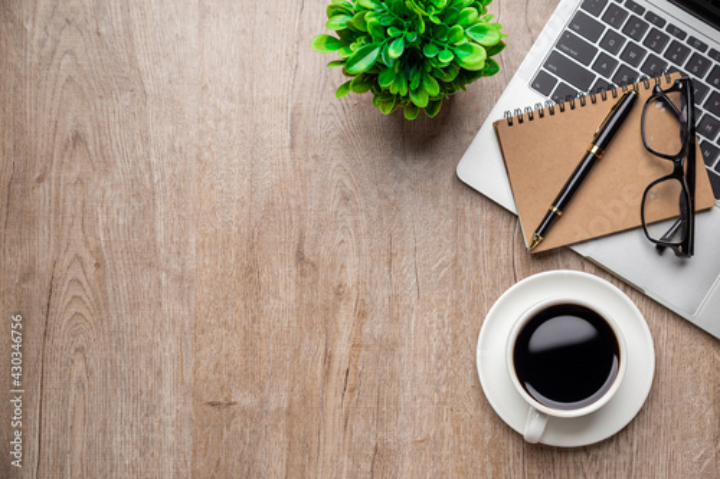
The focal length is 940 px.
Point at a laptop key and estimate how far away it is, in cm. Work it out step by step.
Pixel: (569, 71)
Endpoints: (547, 58), (591, 84)
Apparent span = sqrt((591 - 547)^2 + (84 - 58)^2) = 51 px
True span: about 4.0 cm
Distance = focal length * true span / apparent span = 940 * 4.0 / 51 = 73.7 cm
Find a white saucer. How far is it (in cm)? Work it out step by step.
Pixel: (589, 294)
Endpoints: (488, 312), (644, 402)
Apparent span = sqrt((644 - 488)^2 + (402 - 312)^2) = 180 px
True span: about 13.7 cm
Distance = focal length * true span / apparent span = 940 * 13.7 / 180 = 71.5 cm
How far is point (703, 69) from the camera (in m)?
0.736
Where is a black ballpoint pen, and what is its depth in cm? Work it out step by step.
Pixel: (586, 163)
Endpoints: (530, 249), (634, 91)
Apparent span = sqrt((634 - 530)^2 + (249 - 91)^2) = 189 px
True span: about 14.6 cm
Distance = focal length * true span / apparent span = 940 * 14.6 / 189 = 72.6 cm
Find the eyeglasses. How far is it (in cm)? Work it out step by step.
Pixel: (680, 170)
Endpoints: (673, 84), (676, 255)
Apparent span = sqrt((676 - 673)^2 + (255 - 84)^2) = 171 px
True span: about 13.3 cm
Distance = focal length * true span / apparent span = 940 * 13.3 / 171 = 73.1 cm
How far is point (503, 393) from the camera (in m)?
0.727
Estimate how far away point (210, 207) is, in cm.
76.3
